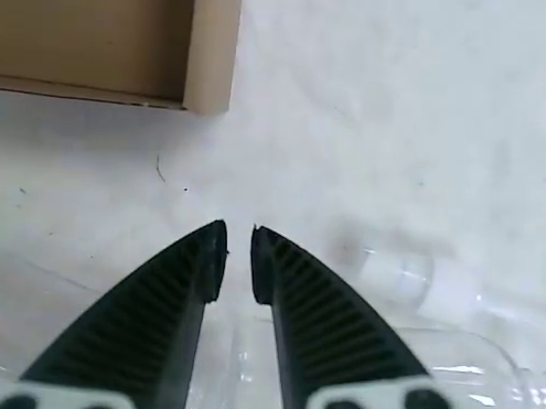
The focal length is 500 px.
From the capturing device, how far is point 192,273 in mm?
117

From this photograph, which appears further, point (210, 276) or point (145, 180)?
point (145, 180)

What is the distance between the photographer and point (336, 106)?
177 mm

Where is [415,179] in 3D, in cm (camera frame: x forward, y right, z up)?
(17.9, 5.1, 0.9)

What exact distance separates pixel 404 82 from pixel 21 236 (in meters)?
0.158

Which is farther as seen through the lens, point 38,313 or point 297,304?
point 38,313

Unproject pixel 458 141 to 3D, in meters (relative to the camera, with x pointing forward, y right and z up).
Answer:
(0.176, 0.065, 0.022)

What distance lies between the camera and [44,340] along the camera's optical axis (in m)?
0.201

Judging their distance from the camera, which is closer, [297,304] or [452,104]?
[297,304]

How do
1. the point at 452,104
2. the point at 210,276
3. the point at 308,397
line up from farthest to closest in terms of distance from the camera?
the point at 452,104
the point at 210,276
the point at 308,397

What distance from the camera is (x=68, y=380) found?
3.23 inches

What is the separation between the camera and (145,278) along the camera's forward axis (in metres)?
0.112

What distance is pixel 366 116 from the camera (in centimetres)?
17.7

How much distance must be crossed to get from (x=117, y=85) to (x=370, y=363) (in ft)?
0.462

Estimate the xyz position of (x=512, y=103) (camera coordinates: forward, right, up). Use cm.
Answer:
(17.3, 8.3, 3.5)

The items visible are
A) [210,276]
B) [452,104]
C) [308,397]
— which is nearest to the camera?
[308,397]

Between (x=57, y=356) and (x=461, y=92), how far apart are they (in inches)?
5.89

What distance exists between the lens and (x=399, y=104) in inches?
6.91

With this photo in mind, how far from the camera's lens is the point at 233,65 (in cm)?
17.5

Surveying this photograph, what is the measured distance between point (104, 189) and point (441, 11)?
0.457 ft

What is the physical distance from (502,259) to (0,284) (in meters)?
0.194

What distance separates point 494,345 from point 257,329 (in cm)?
8.8

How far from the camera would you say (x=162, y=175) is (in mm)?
188
